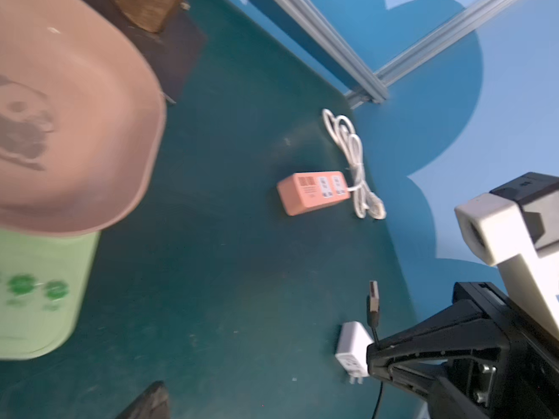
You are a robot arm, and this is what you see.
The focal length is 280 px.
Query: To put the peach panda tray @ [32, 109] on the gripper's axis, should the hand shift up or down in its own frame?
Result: Up.
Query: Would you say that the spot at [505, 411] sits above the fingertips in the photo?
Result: No.
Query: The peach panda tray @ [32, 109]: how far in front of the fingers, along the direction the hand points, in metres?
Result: About 0.111 metres.
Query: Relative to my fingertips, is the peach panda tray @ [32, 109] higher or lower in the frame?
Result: Higher.
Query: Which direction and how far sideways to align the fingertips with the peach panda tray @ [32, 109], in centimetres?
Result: 15.4 centimetres left.
